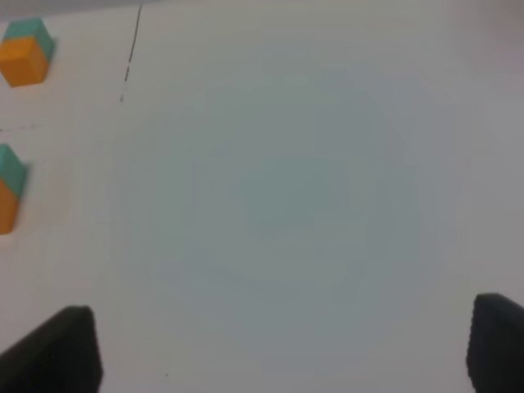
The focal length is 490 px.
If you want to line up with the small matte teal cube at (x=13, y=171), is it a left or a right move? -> left
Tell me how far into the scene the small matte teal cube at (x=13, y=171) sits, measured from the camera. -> 473 mm
